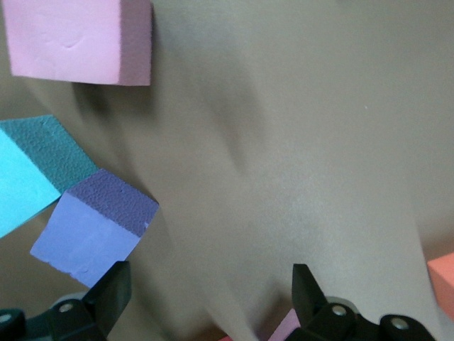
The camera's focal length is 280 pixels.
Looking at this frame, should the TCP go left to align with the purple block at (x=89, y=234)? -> Yes.
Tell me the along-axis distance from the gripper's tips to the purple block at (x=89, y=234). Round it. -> 3 centimeters.
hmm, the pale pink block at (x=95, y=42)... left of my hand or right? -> Left.
